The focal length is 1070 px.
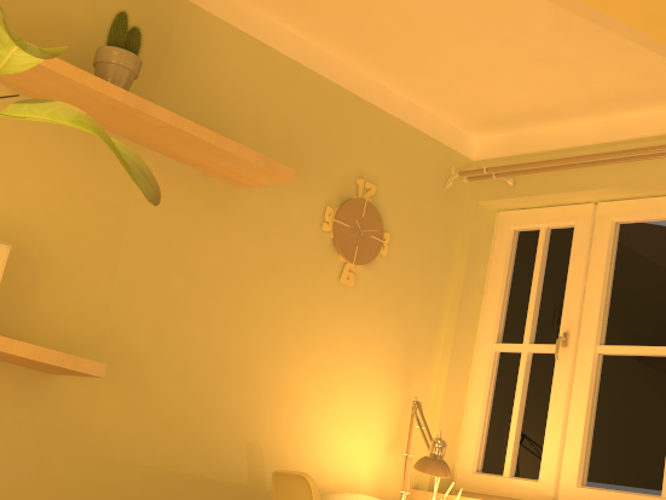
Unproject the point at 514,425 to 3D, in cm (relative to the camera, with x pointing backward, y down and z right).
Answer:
(-435, 71, 74)

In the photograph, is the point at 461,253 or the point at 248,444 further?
the point at 461,253

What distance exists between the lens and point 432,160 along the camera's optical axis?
4601 millimetres

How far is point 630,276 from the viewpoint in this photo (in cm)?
418

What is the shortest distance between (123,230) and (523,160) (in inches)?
72.1

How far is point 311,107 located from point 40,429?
5.18 ft

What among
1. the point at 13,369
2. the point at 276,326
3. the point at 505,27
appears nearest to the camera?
the point at 13,369

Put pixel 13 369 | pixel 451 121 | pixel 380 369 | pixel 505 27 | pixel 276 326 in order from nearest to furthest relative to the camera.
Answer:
1. pixel 13 369
2. pixel 505 27
3. pixel 276 326
4. pixel 380 369
5. pixel 451 121

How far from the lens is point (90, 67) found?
3.52m

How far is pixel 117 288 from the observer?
140 inches

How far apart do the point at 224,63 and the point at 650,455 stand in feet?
6.91

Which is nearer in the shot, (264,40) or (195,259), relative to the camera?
(195,259)

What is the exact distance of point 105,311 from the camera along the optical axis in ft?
11.6

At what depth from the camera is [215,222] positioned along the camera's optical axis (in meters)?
3.83

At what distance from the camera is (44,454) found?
11.0 ft

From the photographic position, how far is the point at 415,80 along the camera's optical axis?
170 inches

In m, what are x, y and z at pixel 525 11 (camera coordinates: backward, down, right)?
(-3.56, -0.80, 0.65)

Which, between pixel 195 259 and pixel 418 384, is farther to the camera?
pixel 418 384

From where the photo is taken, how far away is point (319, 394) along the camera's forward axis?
412 centimetres

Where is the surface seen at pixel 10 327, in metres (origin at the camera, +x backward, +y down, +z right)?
(-3.31, 0.23, -0.97)

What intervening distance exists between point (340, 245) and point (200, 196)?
0.66m

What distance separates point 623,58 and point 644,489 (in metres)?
1.55

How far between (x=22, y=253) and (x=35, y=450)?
0.60 m
